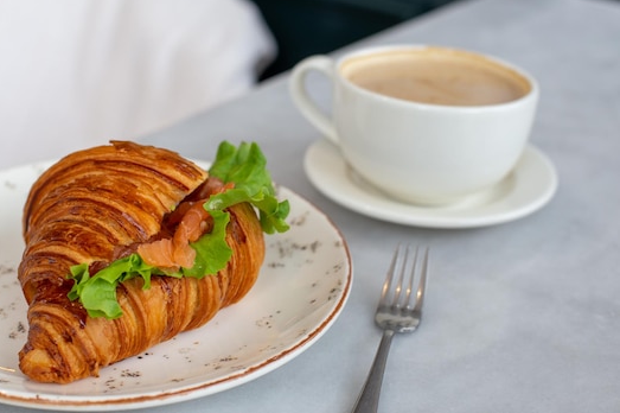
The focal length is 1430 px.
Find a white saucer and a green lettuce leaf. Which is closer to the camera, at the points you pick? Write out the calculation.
White saucer: pixel (458, 215), depth ≈ 84.1 cm
Green lettuce leaf: pixel (206, 246), depth ≈ 70.1 cm
Comparison: 70.1 < 84.1
Closer: green lettuce leaf
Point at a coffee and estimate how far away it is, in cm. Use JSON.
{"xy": [436, 78], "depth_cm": 90.8}
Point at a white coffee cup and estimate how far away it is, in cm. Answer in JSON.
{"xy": [423, 119], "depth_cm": 82.9}
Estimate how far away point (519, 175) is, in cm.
90.0
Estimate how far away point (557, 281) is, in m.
0.81
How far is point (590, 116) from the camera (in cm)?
105.3
